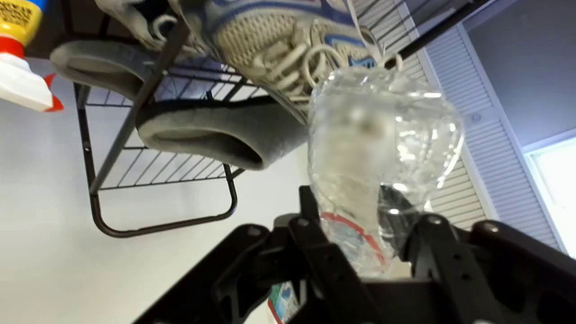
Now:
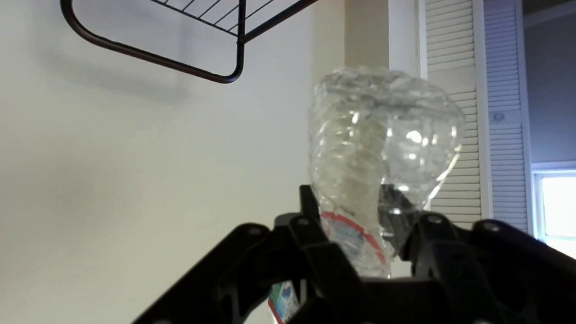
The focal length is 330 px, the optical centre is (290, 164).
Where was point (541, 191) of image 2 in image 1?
[543, 169]
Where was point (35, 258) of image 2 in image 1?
out of view
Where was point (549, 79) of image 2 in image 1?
[508, 69]
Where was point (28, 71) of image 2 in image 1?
[68, 255]
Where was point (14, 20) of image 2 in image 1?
[49, 220]
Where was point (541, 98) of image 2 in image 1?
[508, 87]
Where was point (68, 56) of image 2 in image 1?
[95, 229]
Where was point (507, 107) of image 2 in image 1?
[480, 107]
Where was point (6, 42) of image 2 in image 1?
[47, 240]
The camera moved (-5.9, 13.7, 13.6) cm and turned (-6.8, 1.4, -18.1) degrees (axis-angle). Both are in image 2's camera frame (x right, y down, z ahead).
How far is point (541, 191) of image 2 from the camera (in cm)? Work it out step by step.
In image 1: (543, 169)
Lens distortion: small
Corrected for the turn = (543, 169) rotated by (6.8, -1.4, 18.1) degrees = (521, 206)
Parallax in x = 521 − 541 = -20 px
Pixels from centre = 521 − 290 = 231 px
Depth = (focal length × move right − pixels from centre × move ahead) / parallax = (330 × (-5.9) − 231 × 13.6) / (-20) = (-1947 − 3141.6) / (-20) = -5088.6 / (-20) = 254.4 cm
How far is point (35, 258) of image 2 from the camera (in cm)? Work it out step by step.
In image 1: out of view, so can't triangulate
Estimated depth ≈ 67.2 cm
